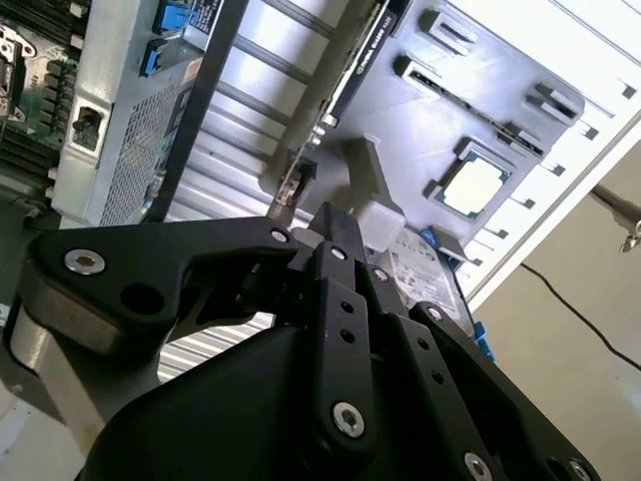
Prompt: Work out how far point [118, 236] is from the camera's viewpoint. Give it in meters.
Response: Depth: 0.080 meters.

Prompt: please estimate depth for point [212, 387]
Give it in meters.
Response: The camera is 0.065 meters from point [212, 387].

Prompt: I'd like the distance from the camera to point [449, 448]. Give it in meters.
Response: 0.065 meters.

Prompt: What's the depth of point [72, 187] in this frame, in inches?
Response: That's 7.7 inches.

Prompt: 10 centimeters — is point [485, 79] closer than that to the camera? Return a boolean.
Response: false

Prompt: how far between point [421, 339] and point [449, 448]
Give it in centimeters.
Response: The distance is about 3.2 centimeters.

